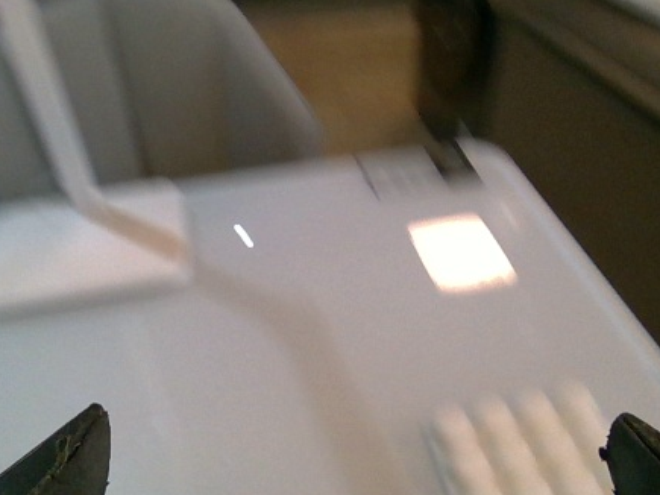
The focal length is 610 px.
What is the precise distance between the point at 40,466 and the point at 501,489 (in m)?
0.413

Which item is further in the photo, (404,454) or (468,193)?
(468,193)

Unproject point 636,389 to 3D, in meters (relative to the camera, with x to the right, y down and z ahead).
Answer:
(0.266, 0.123, 0.523)

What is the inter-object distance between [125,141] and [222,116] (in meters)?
0.153

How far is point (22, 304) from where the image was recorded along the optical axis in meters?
0.593

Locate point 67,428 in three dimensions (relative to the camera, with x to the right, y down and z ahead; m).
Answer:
(-0.040, 0.027, 0.088)

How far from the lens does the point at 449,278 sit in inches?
25.43

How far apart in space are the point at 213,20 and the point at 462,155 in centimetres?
39.5

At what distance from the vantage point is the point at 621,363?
550mm

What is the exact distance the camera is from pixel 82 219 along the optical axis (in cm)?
69.4

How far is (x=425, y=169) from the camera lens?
0.823m

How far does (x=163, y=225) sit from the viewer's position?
26.97 inches

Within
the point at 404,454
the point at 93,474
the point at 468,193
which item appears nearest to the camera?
the point at 93,474

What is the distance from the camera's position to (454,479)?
44.6cm

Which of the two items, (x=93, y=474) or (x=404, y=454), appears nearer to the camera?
(x=93, y=474)

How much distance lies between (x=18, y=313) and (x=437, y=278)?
0.438 metres

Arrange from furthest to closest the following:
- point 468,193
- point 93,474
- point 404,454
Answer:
point 468,193
point 404,454
point 93,474

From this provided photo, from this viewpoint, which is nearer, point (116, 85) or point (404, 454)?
point (404, 454)

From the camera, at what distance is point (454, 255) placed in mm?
677

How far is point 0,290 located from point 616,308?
2.047ft

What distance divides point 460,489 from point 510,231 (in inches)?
14.06

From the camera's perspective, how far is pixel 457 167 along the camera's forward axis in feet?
2.699

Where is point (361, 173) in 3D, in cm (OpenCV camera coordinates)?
(4.2, -9.7, 82.0)
